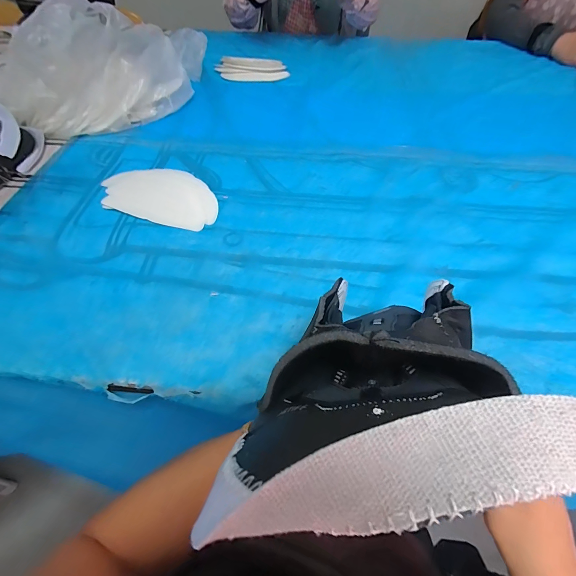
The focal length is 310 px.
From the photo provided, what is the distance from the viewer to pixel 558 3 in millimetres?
1050

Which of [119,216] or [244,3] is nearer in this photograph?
[119,216]

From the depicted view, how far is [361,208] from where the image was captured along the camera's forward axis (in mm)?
513

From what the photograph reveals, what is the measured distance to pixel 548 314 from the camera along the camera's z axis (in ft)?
1.285

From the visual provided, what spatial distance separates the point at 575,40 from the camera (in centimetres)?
85.7

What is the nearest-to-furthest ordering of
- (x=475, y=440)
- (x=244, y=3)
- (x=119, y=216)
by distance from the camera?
(x=475, y=440), (x=119, y=216), (x=244, y=3)

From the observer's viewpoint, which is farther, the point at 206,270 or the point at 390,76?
the point at 390,76

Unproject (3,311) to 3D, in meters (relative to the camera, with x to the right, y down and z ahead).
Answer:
(-0.355, 0.030, 0.387)

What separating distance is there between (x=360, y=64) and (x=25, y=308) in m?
0.960

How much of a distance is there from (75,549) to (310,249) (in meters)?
0.401

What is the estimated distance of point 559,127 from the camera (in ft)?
2.199

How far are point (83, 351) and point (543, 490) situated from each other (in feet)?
1.355

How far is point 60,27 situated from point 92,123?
169 millimetres

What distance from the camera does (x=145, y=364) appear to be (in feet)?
1.158

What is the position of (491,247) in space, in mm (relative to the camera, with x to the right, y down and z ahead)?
(298, -60, 455)

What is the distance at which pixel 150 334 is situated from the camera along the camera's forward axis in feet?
1.238

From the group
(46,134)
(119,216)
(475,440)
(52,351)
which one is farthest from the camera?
(46,134)

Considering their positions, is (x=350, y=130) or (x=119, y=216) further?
(x=350, y=130)

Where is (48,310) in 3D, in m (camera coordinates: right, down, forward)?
(-0.301, 0.029, 0.389)

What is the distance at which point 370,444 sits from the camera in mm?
92

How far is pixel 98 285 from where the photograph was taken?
1.389ft

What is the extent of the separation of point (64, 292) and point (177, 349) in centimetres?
18.9

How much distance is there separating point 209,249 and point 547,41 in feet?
3.925
